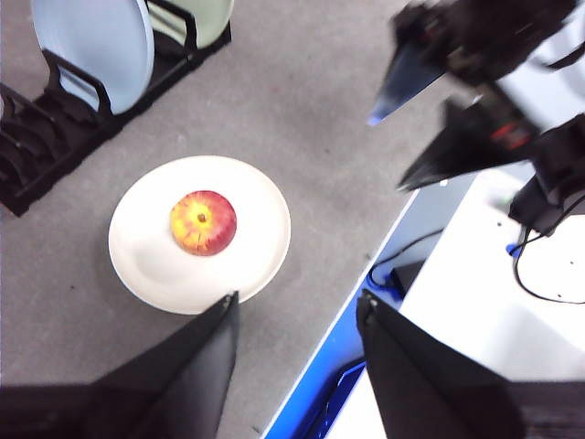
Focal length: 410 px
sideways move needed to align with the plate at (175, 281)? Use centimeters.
13.6 centimeters to the left

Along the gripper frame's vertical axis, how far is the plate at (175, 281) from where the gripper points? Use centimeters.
15.2 centimeters down

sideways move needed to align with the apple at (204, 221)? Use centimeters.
10.5 centimeters to the left

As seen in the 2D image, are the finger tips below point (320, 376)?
no

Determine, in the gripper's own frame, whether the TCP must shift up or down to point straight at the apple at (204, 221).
down

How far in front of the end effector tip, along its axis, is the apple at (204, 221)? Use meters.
~0.313 meters

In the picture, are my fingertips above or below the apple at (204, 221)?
below

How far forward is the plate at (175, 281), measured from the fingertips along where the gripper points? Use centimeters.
~29.2 centimeters

